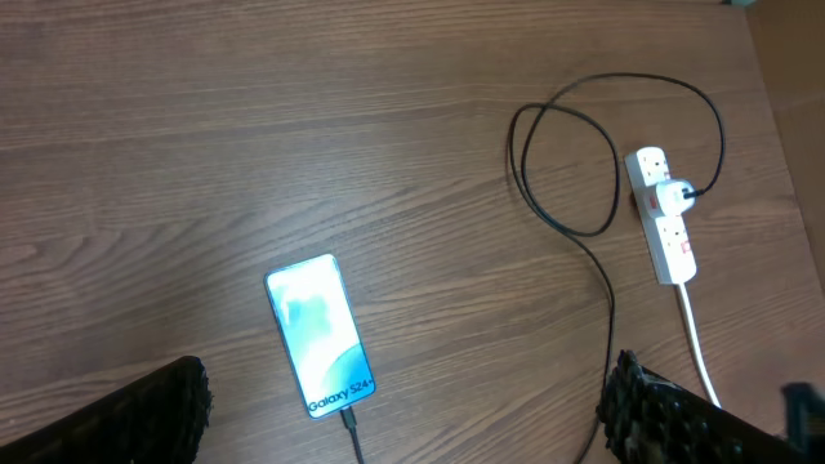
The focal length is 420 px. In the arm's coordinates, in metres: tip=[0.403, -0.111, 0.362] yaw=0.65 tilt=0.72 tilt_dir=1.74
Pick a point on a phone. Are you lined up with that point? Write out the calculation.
Phone: at (304, 285)
Where the gripper would land if lowered vertically: (279, 319)
Error right in the picture ≈ 0.023 m
Error up in the picture ≈ 0.035 m
Picture right, in the arm's axes = (cos(yaw), sin(yaw)) = (cos(0.65), sin(0.65)) = (0.796, 0.605)
Picture up, in the arm's axes = (-sin(yaw), cos(yaw)) = (-0.605, 0.796)
Move = error right × picture right + error up × picture up = 0.023 × (0.796, 0.605) + 0.035 × (-0.605, 0.796) = (-0.003, 0.042) m
New position = tip + move = (0.403, -0.111) + (-0.003, 0.042) = (0.400, -0.069) m
Distance to move = √((-0.003)² + 0.042²) = 0.042 m
Lined up (within 0.02 m)? 0.042 ≥ 0.02, so no
